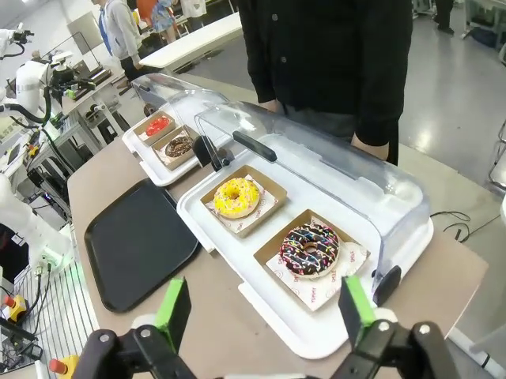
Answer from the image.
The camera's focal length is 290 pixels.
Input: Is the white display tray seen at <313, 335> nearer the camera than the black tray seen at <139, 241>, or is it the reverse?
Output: white display tray
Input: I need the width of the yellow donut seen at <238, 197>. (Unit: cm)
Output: 8.9
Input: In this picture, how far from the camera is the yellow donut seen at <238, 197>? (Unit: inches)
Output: 22.9
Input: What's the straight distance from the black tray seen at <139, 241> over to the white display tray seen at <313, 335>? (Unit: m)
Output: 0.467
